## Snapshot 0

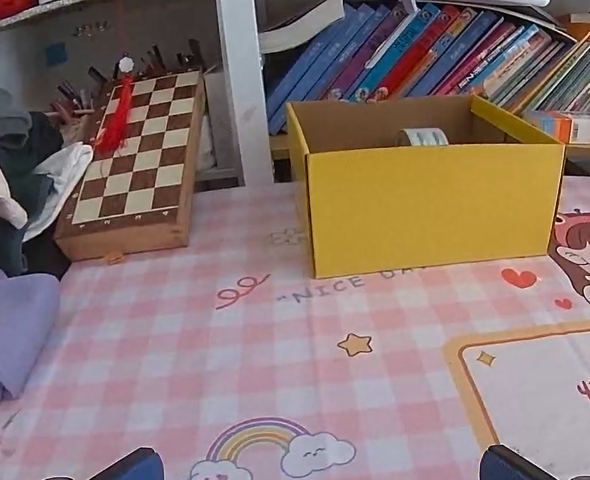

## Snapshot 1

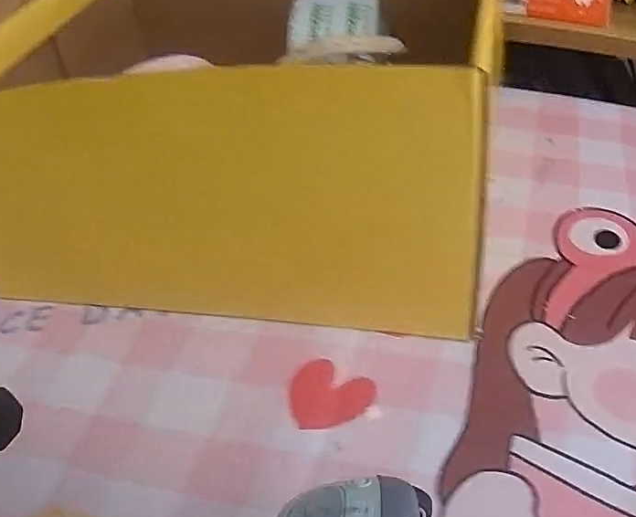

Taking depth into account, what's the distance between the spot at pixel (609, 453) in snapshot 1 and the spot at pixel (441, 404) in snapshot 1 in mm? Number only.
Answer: 65
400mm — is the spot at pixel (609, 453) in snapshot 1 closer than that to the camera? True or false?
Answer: True.
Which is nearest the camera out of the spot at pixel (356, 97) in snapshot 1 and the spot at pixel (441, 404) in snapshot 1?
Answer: spot at pixel (356, 97) in snapshot 1
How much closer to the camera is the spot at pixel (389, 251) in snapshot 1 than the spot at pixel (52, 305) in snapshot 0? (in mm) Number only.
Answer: 147
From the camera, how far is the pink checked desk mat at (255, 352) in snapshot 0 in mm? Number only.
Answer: 363
